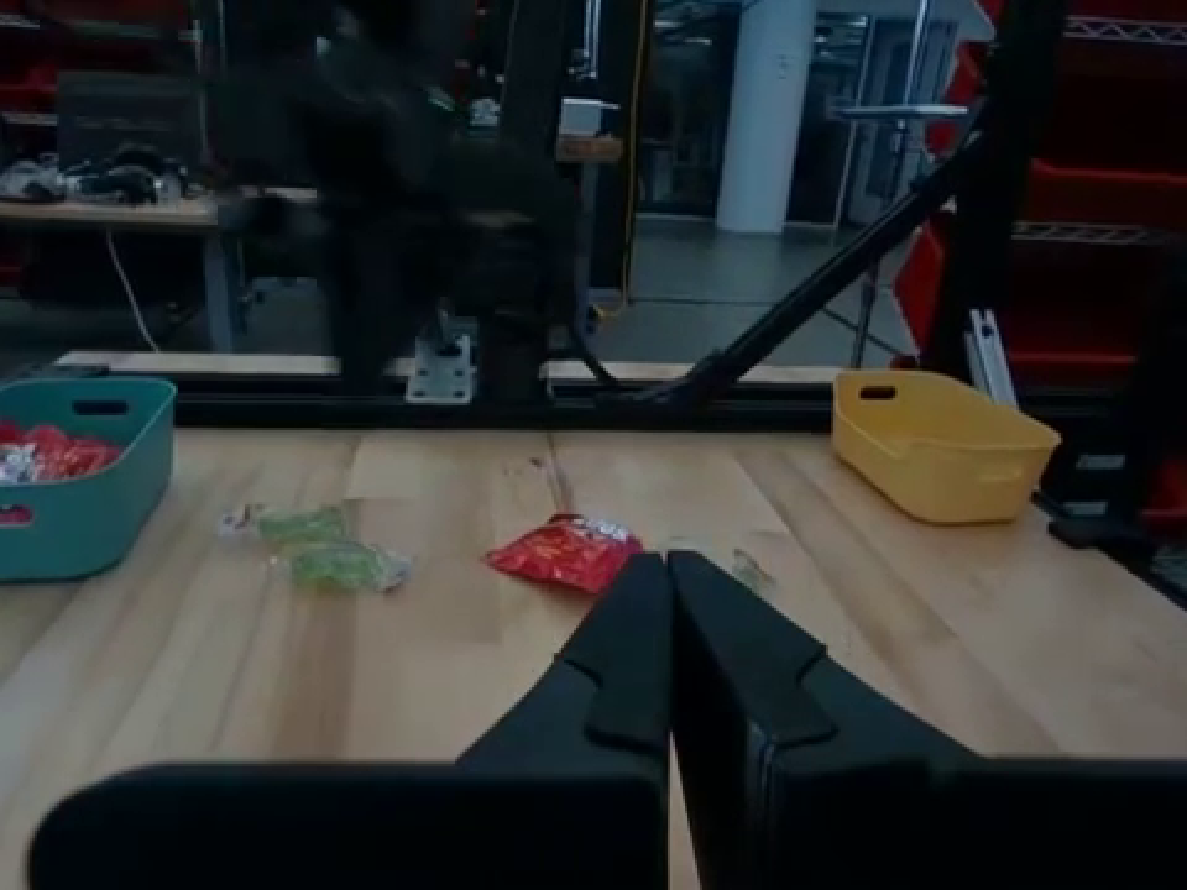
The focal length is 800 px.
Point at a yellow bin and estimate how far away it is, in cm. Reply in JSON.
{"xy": [945, 448], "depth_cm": 49.4}
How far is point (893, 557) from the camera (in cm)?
47.8
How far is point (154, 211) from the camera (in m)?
2.080
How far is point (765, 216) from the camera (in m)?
5.246
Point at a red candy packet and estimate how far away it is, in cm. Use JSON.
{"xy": [577, 552], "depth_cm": 42.4}
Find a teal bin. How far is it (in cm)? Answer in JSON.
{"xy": [70, 542], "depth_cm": 39.0}
